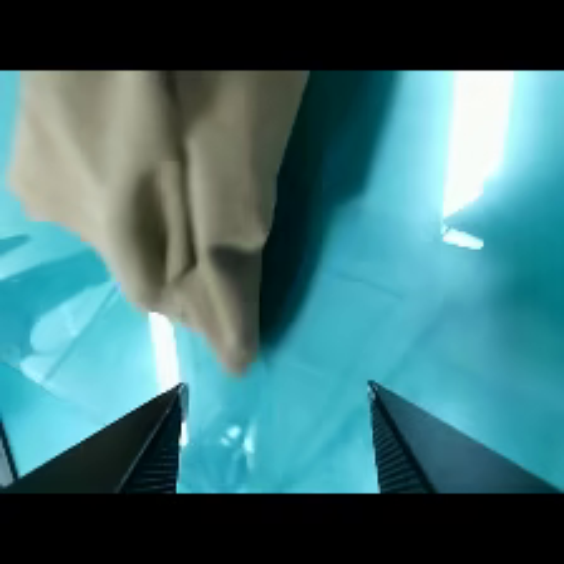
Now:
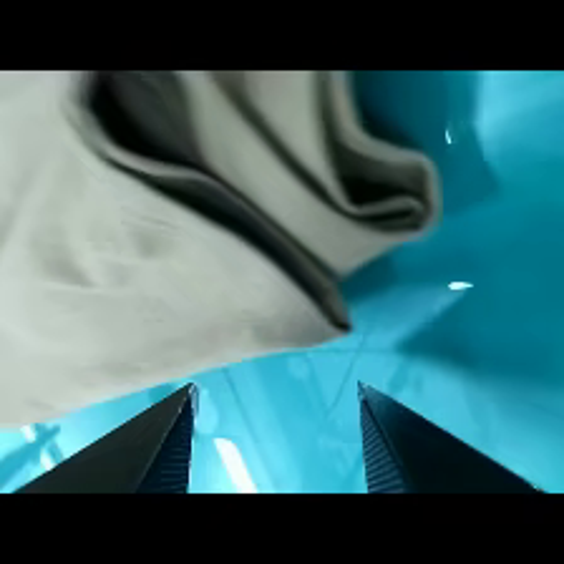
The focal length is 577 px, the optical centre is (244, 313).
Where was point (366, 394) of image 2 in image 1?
on the gripper
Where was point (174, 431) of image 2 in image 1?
on the gripper
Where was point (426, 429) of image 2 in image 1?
on the gripper
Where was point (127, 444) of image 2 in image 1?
on the gripper
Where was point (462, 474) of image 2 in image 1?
on the gripper
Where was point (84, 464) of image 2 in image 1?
on the gripper
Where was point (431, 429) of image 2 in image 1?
on the gripper
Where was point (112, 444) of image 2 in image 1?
on the gripper
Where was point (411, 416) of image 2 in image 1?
on the gripper
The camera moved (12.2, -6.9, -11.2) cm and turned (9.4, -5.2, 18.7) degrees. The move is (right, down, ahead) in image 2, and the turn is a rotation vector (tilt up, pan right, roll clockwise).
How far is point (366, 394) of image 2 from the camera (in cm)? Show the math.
Same point in image 1: it moves with the camera, so can't triangulate
Depth by eye ≈ 15.8 cm
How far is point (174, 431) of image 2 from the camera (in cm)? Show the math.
Same point in image 1: it moves with the camera, so can't triangulate
Depth by eye ≈ 14.0 cm
